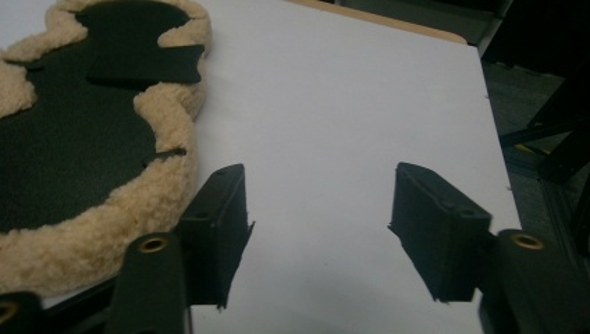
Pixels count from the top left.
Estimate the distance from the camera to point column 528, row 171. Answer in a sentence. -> From where the picture was taken, point column 528, row 171 is about 1123 millimeters away.
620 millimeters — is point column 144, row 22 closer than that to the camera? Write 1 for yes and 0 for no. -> 1
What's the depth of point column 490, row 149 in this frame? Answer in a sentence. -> Point column 490, row 149 is at a depth of 242 millimeters.
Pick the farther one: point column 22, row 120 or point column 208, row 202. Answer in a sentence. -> Of point column 22, row 120 and point column 208, row 202, the one farther from the camera is point column 22, row 120.
